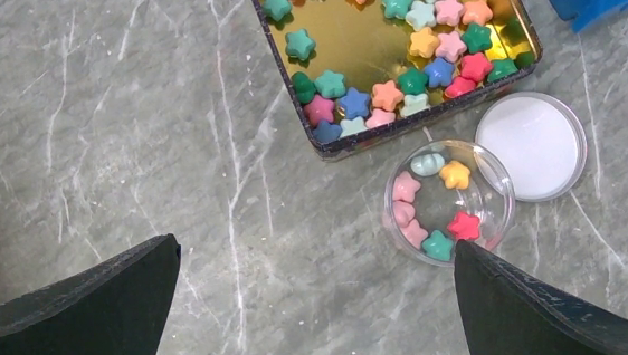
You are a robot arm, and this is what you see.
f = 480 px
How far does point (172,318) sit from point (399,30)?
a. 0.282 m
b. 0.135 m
a
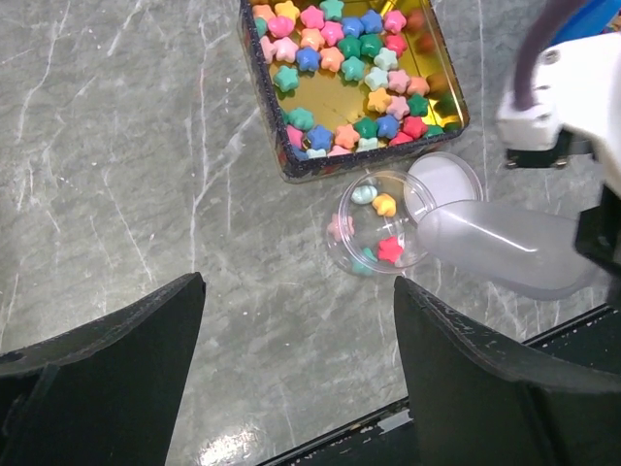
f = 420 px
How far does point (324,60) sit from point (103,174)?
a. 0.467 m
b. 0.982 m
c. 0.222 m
c
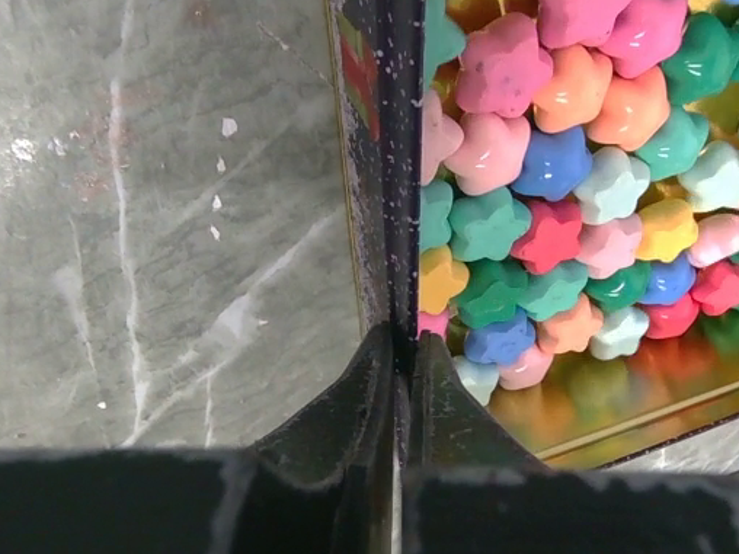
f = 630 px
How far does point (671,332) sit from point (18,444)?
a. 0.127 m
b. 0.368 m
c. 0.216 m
c
